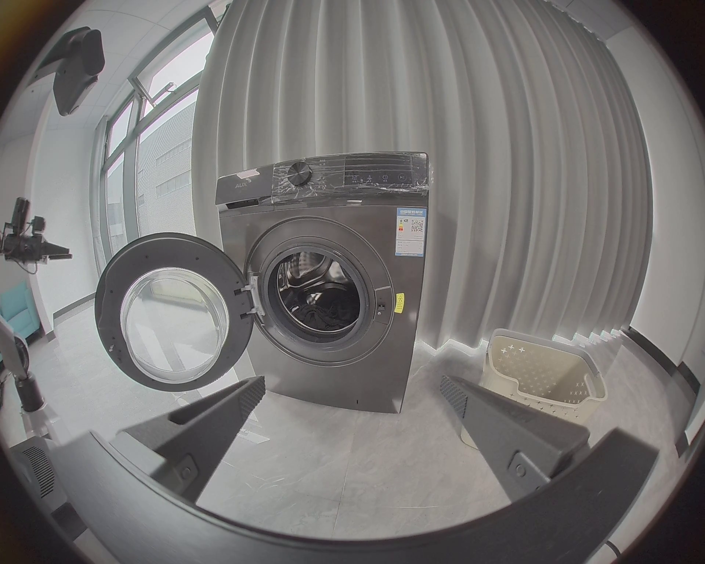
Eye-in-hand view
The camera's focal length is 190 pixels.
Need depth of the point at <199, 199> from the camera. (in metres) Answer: Maybe 0.918m.
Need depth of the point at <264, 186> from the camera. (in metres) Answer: Maybe 0.431m.
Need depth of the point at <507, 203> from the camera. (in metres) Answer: Maybe 0.675m.
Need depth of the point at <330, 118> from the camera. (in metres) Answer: Maybe 0.724m.
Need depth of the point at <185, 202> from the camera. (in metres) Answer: Maybe 1.156m.
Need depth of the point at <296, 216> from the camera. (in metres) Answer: Maybe 0.449m.
